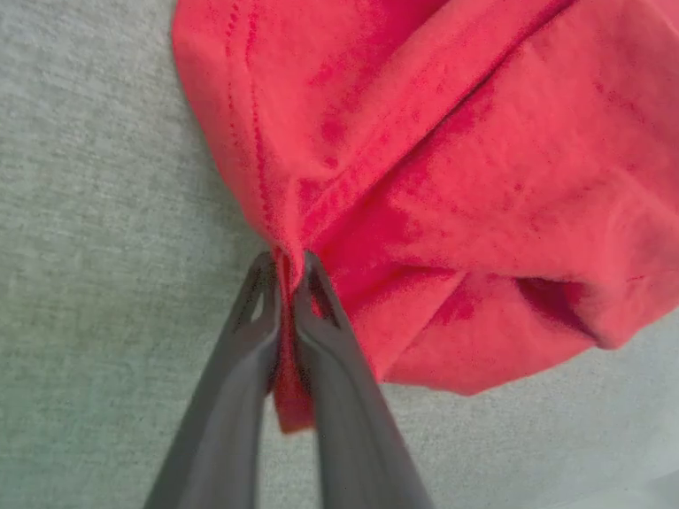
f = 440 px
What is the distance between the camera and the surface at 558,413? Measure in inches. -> The depth is 9.4 in.
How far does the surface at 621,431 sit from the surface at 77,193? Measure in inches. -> Roughly 12.7 in.
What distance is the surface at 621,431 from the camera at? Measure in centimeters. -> Depth: 28.5 cm.
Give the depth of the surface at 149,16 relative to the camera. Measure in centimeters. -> Around 9.9 cm.
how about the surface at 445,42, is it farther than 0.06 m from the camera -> Yep.
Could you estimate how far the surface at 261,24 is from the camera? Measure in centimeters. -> Its depth is about 11.2 cm.
